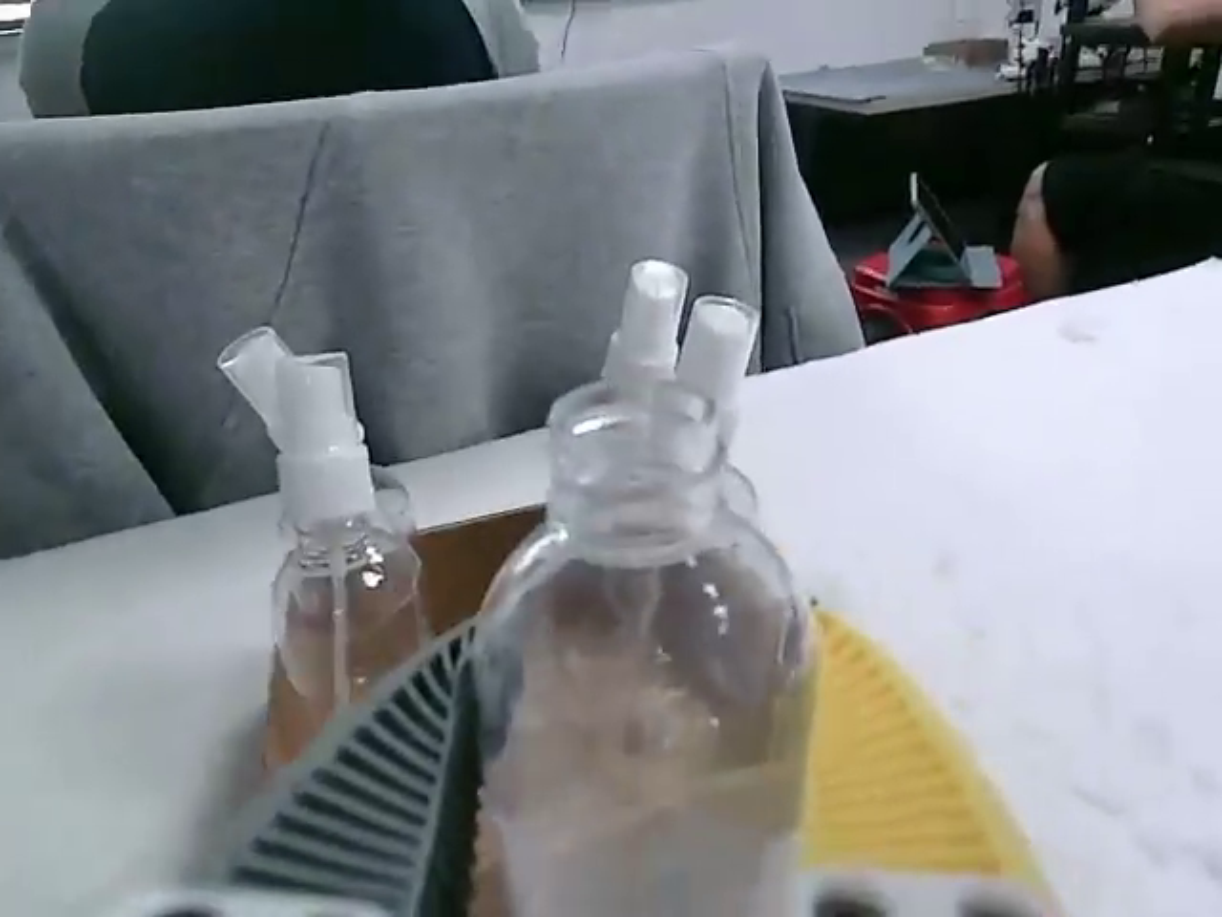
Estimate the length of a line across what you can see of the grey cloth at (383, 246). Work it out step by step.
Real size ≈ 19.2 cm
Endpoints: (348, 98), (432, 453)
Apparent size = √((432 − 348)² + (453 − 98)²) = 365 px
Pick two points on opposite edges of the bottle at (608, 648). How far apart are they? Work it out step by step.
Real size ≈ 4.2 cm
Endpoints: (474, 648), (814, 648)
Apparent size = 814 − 474 = 340 px
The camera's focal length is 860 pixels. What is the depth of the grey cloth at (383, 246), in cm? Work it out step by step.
Depth = focal length × real size / apparent size = 860 × 19.2 / 365 = 45.2 cm
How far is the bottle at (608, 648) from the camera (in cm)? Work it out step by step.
Depth = focal length × real size / apparent size = 860 × 4.2 / 340 = 10.6 cm
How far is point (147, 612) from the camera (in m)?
0.39
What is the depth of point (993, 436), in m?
0.47
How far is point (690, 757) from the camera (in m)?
0.10
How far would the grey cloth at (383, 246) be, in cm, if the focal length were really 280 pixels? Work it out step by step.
Depth = focal length × real size / apparent size = 280 × 19.2 / 365 = 14.7 cm
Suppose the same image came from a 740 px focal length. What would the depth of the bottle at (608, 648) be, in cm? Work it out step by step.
Depth = focal length × real size / apparent size = 740 × 4.2 / 340 = 9.1 cm
